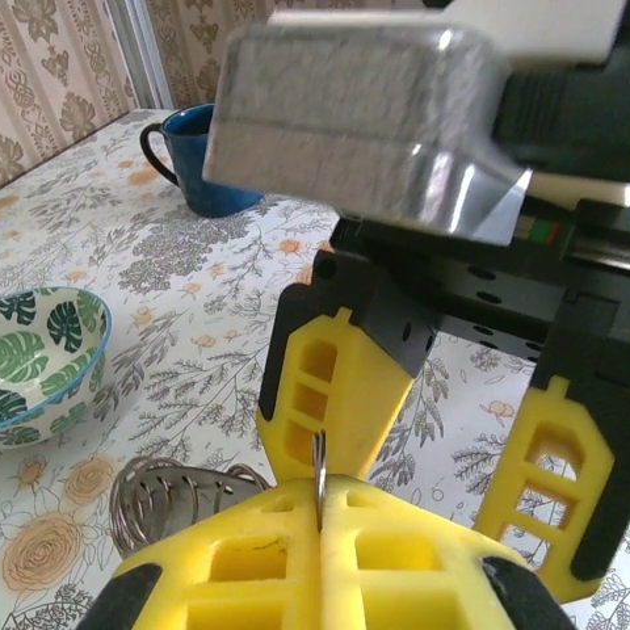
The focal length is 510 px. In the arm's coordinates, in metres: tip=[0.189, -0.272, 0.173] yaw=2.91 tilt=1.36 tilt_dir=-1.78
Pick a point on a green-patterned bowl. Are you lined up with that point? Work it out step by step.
Green-patterned bowl: at (8, 377)
Where the gripper would land, going straight down: below the image
Gap right in the image ≈ -0.222 m
Gap up in the image ≈ 0.190 m
Image right, in the arm's axes = (cos(yaw), sin(yaw)) = (cos(2.91), sin(2.91)) = (-0.973, 0.230)
Image up, in the arm's axes = (-sin(yaw), cos(yaw)) = (-0.230, -0.973)
Move = gap right × image right + gap up × image up = -0.222 × (-0.973, 0.230) + 0.190 × (-0.230, -0.973) = (0.172, -0.236) m
Target = tip + move = (0.189, -0.272) + (0.172, -0.236) = (0.361, -0.508) m
Distance to move = √(0.172² + (-0.236)²) = 0.292 m
Lined up (within 0.02 m)? 0.292 ≥ 0.02, so no
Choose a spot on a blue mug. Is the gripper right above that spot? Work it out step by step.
Blue mug: at (215, 206)
Where the gripper would land, going straight down: below the image
Gap right in the image ≈ -0.109 m
Gap up in the image ≈ 0.403 m
Image right, in the arm's axes = (cos(yaw), sin(yaw)) = (cos(2.91), sin(2.91)) = (-0.973, 0.230)
Image up, in the arm's axes = (-sin(yaw), cos(yaw)) = (-0.230, -0.973)
Move = gap right × image right + gap up × image up = -0.109 × (-0.973, 0.230) + 0.403 × (-0.230, -0.973) = (0.013, -0.417) m
Target = tip + move = (0.189, -0.272) + (0.013, -0.417) = (0.202, -0.689) m
Distance to move = √(0.013² + (-0.417)²) = 0.417 m
Lined up (within 0.02 m)? 0.417 ≥ 0.02, so no
